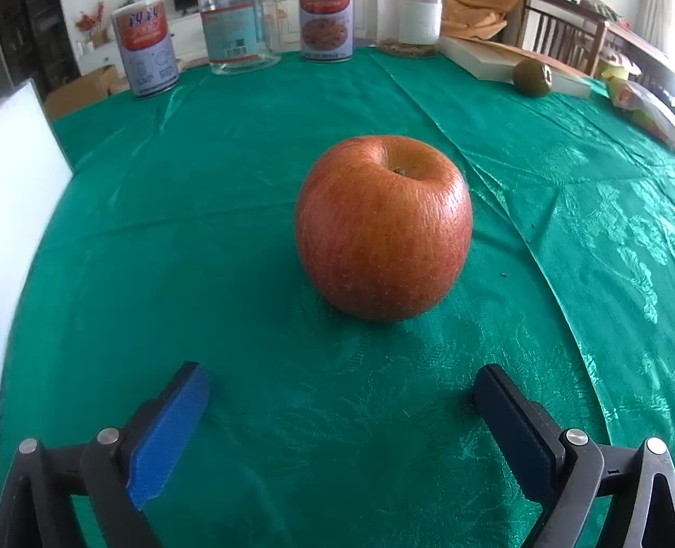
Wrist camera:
How far from the camera would you say the point at (589, 340) is, in cm? Leave out the unit. 11.8
Is it the point at (395, 371) or the point at (354, 184) that's closer to the camera? point at (354, 184)
what is distance of the point at (269, 544) to the camera
Measure in cm. Leave out the unit. 7.8
does the point at (452, 353) sit further than 7 cm away from the lens
Return a boolean. true
So how far away from us is the point at (604, 185) in this picture, in cm? Leave out the unit. 19.1
what depth is the point at (439, 230) at
Measure in cm. Leave out the unit. 9.3
Judging from the image, how far is the point at (589, 340) from the point at (439, 230), in cm? Leave out the unit. 10.1
How distant is the point at (395, 371) from the point at (604, 185), in cm? Leave out the unit. 23.3
